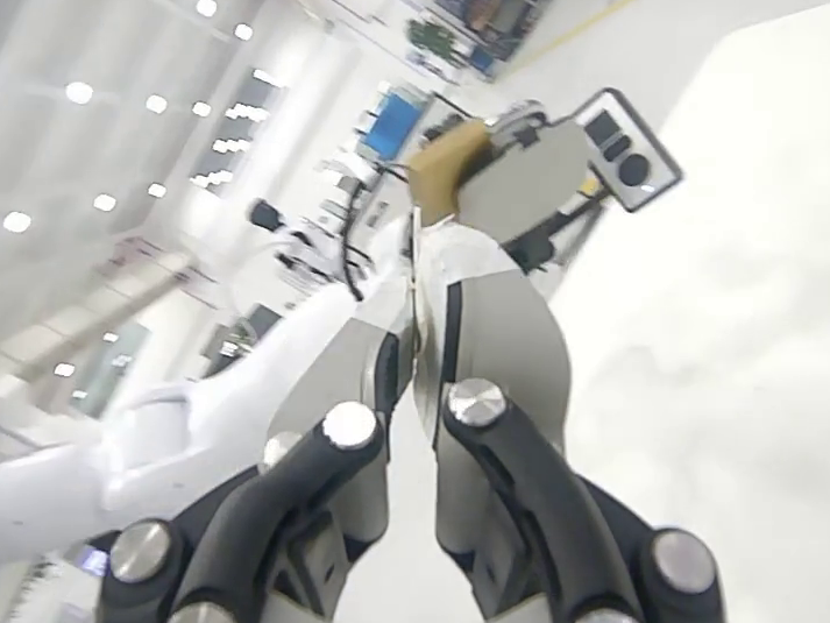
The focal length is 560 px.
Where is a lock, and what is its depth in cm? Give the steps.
Position in the image: (451, 164)
Edges: (409, 194), (490, 150)
Size in pixels = sqrt((490 - 409)^2 + (194 - 150)^2) = 92 px
Actual size: about 3.5 cm
Depth = focal length * actual size / size in pixels = 560 * 3.5 / 92 = 21.3 cm
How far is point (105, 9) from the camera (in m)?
4.498
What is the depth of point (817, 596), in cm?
25.2
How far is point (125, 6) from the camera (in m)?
4.690
